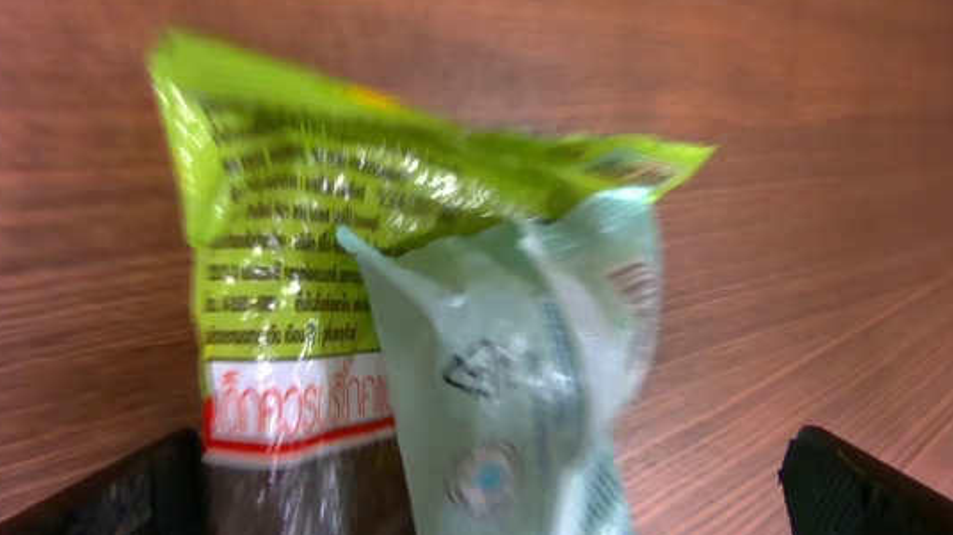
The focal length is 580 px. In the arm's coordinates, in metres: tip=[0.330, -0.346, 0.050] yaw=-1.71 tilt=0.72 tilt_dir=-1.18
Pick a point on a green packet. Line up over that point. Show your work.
Green packet: pixel (308, 157)
Spot straight below the gripper: (494, 459)
Error right in the image ≈ -0.022 m
Error up in the image ≈ 0.049 m
Image right, in the arm's axes = (cos(yaw), sin(yaw)) = (cos(-1.71), sin(-1.71)) = (-0.139, -0.990)
Image up, in the arm's axes = (-sin(yaw), cos(yaw)) = (0.990, -0.139)
Move = error right * image right + error up * image up = -0.022 * (-0.139, -0.990) + 0.049 * (0.990, -0.139) = (0.052, 0.015) m
New position = tip + move = (0.330, -0.346) + (0.052, 0.015) = (0.382, -0.331) m
Distance to move = sqrt(0.052^2 + 0.015^2) = 0.054 m
Lined up already (within 0.02 m)? 0.054 >= 0.02, so no
